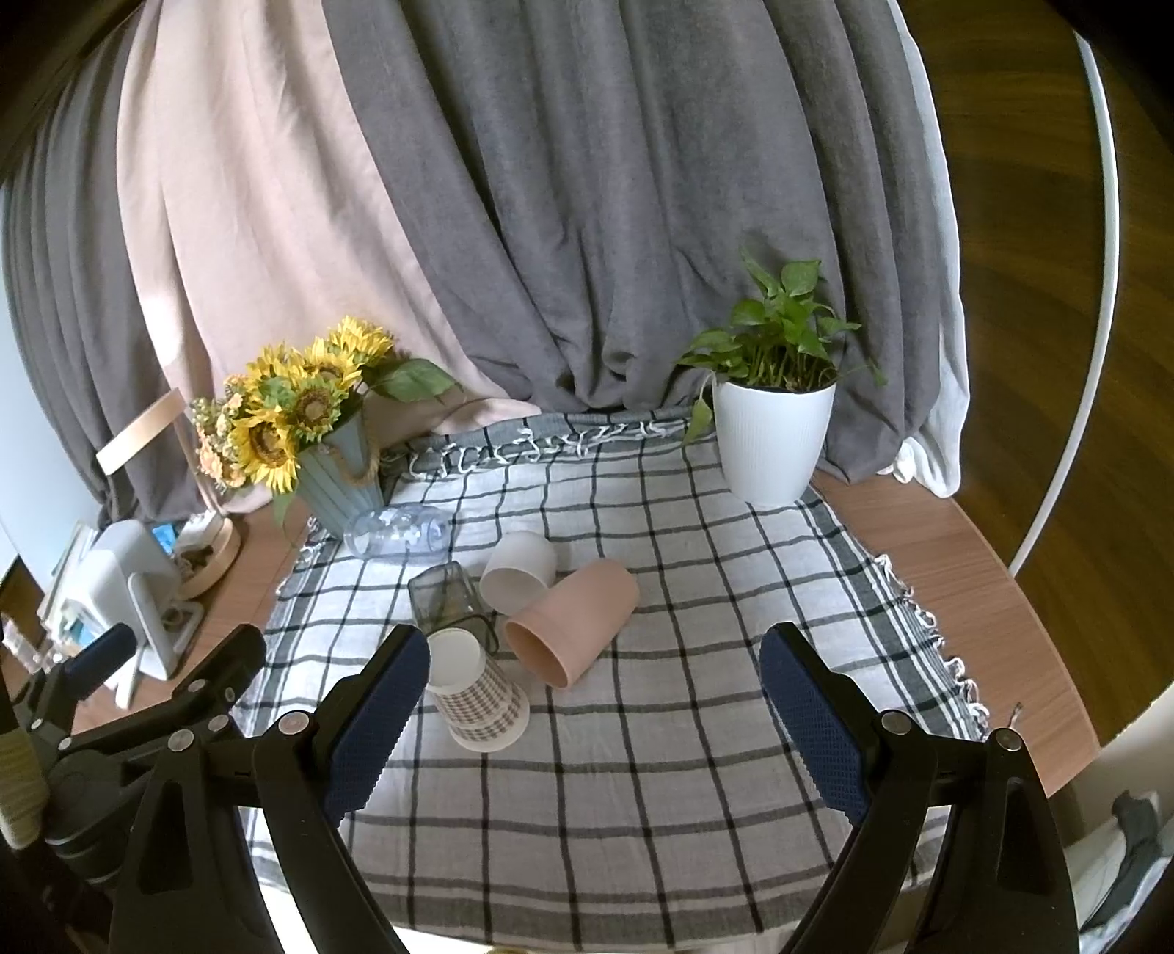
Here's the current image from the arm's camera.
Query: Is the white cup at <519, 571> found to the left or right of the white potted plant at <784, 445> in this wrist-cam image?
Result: Left
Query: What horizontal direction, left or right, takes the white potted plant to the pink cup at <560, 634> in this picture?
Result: Left
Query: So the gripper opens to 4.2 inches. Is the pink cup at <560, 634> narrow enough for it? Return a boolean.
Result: True
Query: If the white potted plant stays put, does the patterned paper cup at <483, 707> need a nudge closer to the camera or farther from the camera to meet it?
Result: Farther
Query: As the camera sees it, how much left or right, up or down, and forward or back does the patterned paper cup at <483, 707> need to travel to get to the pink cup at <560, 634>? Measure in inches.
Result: 2.1 inches to the right, 1.8 inches up and 1.5 inches forward
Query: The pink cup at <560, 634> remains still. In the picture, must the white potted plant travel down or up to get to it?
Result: Down
